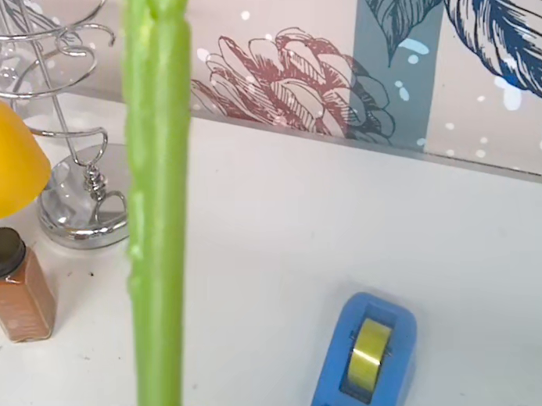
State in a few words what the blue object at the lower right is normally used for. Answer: holding and dispensing tape
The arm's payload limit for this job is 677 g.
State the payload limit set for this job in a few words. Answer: 677 g
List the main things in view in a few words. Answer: green stems, tape dispenser, small jar, metal wire stand, yellow object
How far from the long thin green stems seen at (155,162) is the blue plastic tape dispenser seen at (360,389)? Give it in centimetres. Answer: 38.7
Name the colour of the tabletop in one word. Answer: white
